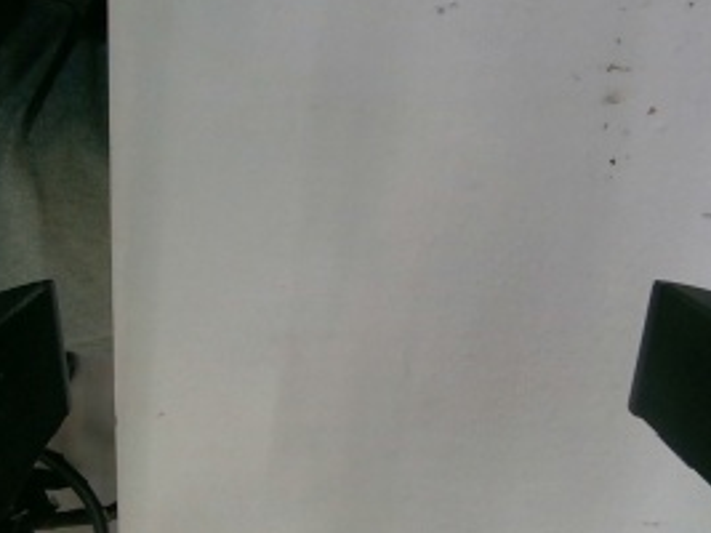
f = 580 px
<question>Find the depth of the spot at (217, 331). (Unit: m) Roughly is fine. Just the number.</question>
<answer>0.23</answer>
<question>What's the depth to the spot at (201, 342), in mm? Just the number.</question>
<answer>227</answer>
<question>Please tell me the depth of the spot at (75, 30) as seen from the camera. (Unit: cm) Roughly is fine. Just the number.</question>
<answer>33</answer>
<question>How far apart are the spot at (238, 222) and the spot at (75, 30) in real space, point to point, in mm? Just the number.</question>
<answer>203</answer>
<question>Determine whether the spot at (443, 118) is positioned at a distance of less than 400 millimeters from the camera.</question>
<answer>yes</answer>
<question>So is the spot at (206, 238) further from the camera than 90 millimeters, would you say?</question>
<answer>yes</answer>
